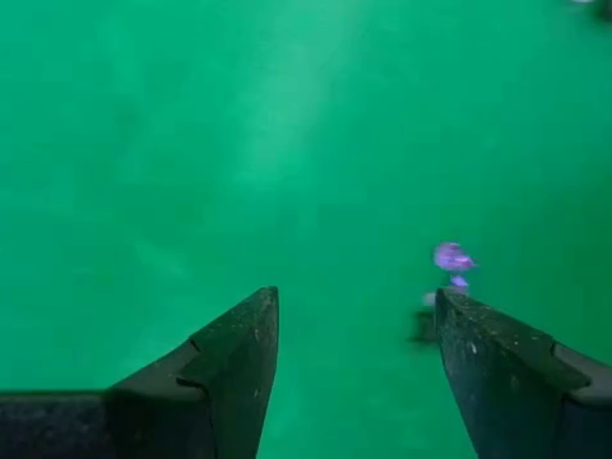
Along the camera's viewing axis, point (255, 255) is 20.2 cm out.
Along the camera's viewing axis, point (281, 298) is 20.9 cm out.
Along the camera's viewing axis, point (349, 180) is 20.9 cm out.
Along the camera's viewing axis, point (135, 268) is 18.8 cm out.
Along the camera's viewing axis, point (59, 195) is 17.5 cm out.
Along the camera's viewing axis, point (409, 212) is 22.1 cm out.
